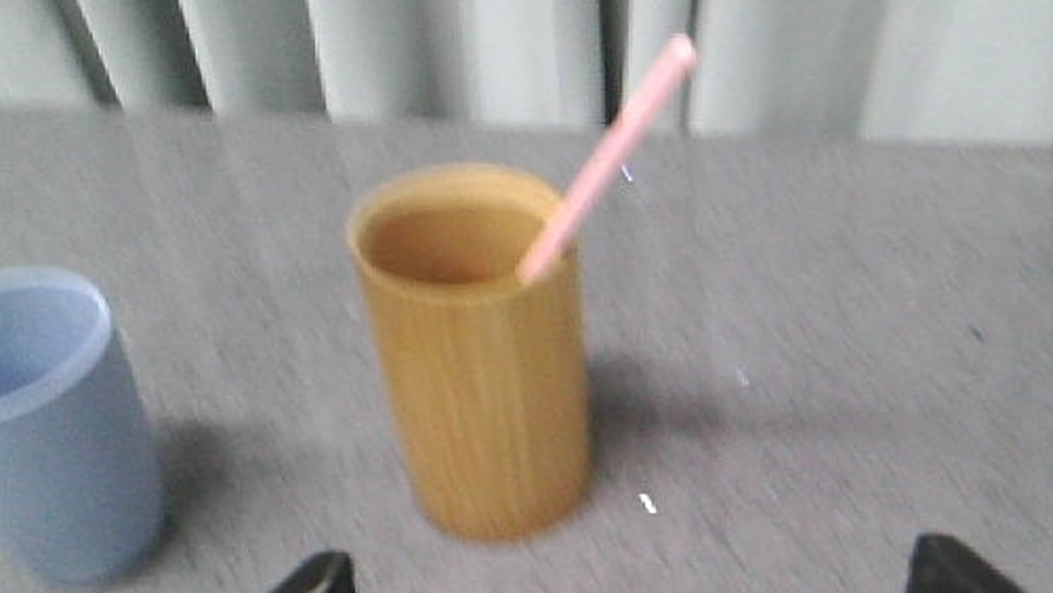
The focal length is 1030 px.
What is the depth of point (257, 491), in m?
0.450
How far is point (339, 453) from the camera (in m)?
0.465
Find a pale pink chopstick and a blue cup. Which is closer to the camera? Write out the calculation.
Pale pink chopstick: at (679, 55), depth ≈ 30.3 cm
Blue cup: at (62, 478), depth ≈ 36.4 cm
Compare the depths: 30.3 < 36.4
Closer to the camera: pale pink chopstick
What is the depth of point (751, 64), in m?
0.646
